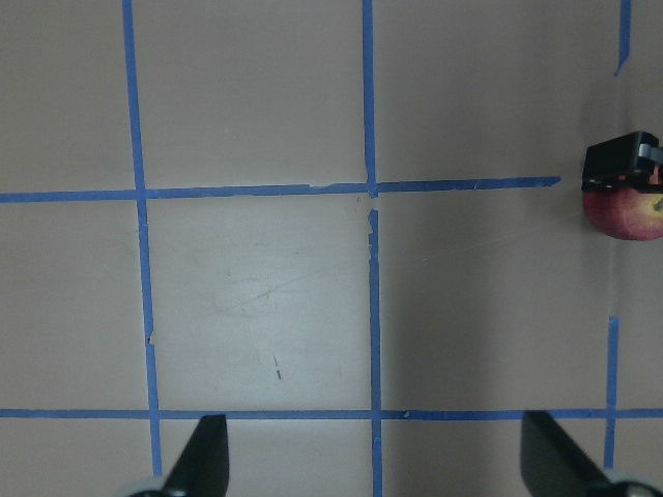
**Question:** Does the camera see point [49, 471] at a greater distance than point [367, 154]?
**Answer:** yes

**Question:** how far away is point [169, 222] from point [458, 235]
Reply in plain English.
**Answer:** The distance separating point [458, 235] and point [169, 222] is roughly 295 millimeters.

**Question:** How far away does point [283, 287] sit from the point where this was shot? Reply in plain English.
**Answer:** The range from the camera to point [283, 287] is 505 millimeters.

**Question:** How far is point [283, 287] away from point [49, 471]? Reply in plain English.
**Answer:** Taking depth into account, point [283, 287] and point [49, 471] are 355 millimeters apart.

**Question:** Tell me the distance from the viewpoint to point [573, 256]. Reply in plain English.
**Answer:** Along the camera's viewing axis, point [573, 256] is 483 millimeters out.

